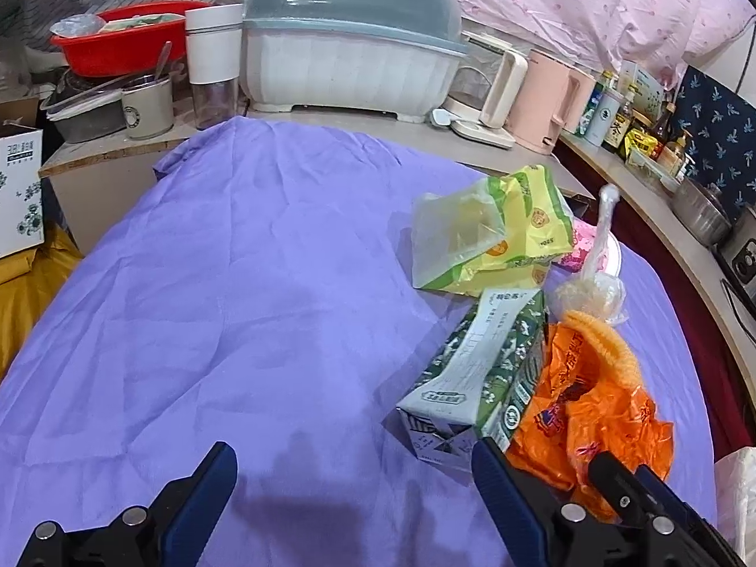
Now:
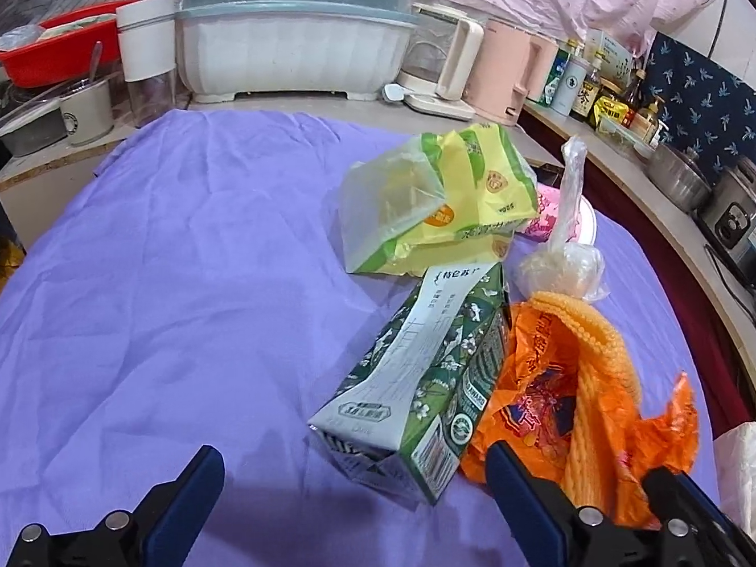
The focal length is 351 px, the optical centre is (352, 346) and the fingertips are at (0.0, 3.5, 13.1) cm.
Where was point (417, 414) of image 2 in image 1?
[486, 400]
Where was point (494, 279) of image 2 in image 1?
[538, 303]
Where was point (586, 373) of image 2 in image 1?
[603, 386]
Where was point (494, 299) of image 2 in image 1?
[538, 318]
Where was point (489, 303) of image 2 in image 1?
[535, 322]
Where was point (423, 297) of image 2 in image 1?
[481, 314]
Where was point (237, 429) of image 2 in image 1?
[322, 412]
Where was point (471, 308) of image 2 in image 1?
[521, 324]
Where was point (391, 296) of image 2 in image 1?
[449, 310]
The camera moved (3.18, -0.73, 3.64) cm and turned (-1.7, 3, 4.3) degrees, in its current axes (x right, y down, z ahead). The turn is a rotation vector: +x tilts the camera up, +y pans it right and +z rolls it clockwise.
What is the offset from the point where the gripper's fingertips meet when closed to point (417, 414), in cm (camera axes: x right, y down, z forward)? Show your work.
Match in image 1: (486, 400)
Lens distortion: too large to triangulate
Estimated depth ≈ 11.4 cm
Right of the camera = (x − centre x) × depth ÷ focal length = (417 − 352) × 11.4 ÷ 351 = 2.1 cm
Down from the camera = (y − centre y) × depth ÷ focal length = (414 − 346) × 11.4 ÷ 351 = 2.2 cm
Offset = (right, down, depth) − fingertips = (2.1, 2.2, 11.4) − (0.0, 3.5, 13.1) = (2.1, -1.3, -1.7) cm
Between the fingers? maybe
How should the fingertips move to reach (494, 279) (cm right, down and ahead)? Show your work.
Match in image 1: (538, 303)
Lens distortion: too large to triangulate
Estimated depth ≈ 16.2 cm
Right of the camera ≈ 7.1 cm
Down from the camera ≈ -3.3 cm
Offset = (right, down, depth) − fingertips = (7.1, -3.3, 16.2) − (0.0, 3.5, 13.1) = (7.1, -6.8, 3.1) cm
Between the fingers? no
